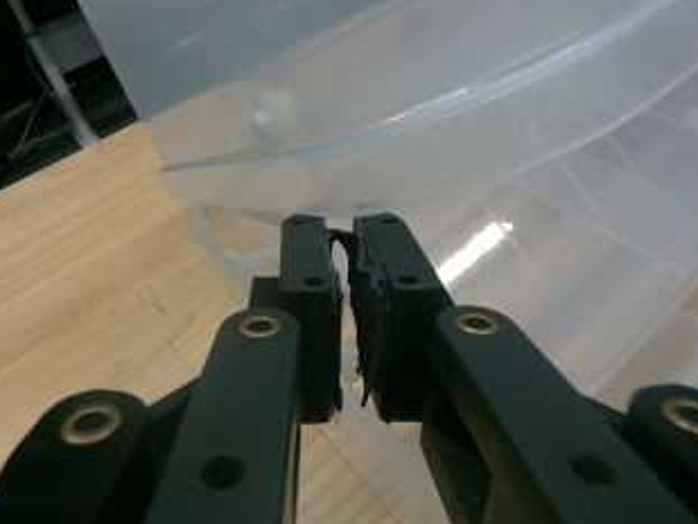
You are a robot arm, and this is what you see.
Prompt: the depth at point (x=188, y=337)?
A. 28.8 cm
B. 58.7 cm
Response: A

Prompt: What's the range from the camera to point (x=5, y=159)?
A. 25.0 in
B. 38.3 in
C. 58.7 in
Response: C

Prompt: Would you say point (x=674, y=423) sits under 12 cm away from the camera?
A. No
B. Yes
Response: B

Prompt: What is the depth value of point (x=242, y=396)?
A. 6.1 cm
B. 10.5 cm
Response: A

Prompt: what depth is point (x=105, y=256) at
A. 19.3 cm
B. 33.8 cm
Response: B

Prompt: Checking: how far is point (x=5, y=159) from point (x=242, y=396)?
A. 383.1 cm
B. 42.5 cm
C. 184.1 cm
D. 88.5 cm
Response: C

